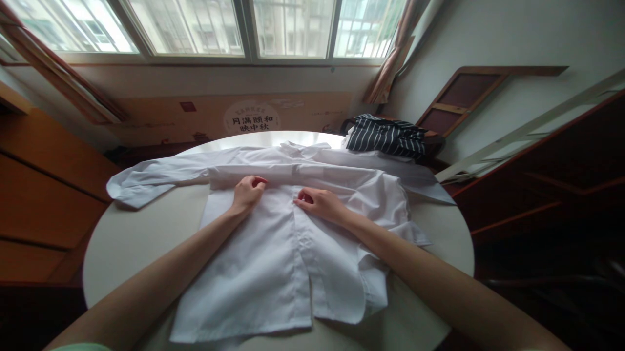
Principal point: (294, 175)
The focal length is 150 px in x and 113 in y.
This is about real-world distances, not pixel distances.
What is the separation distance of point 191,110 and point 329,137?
1.348m

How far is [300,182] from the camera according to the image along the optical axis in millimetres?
386

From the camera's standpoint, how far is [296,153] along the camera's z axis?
1.627ft

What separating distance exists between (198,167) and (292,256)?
392 mm

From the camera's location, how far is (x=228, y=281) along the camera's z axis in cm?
22.3

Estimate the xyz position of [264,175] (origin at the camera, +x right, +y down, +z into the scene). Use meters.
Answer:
(-0.076, 0.000, 0.395)

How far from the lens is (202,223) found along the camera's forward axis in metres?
0.305

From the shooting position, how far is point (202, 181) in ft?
1.316

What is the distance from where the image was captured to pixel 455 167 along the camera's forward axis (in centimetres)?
103.1

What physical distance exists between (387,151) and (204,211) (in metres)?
0.462

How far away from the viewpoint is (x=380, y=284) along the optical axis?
18.5 cm

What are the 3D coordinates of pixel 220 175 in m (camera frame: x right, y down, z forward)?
(-0.186, 0.001, 0.390)

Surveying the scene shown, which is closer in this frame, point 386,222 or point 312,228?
point 312,228

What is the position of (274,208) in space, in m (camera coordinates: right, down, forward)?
(-0.044, 0.094, 0.335)

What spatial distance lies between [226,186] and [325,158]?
29.6cm

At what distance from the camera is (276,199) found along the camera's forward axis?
0.358 meters

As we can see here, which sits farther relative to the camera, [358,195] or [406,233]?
[358,195]

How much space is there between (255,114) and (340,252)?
1592 millimetres

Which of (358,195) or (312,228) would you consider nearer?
(312,228)

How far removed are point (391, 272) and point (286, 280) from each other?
0.157 metres

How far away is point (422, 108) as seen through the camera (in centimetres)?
144.2
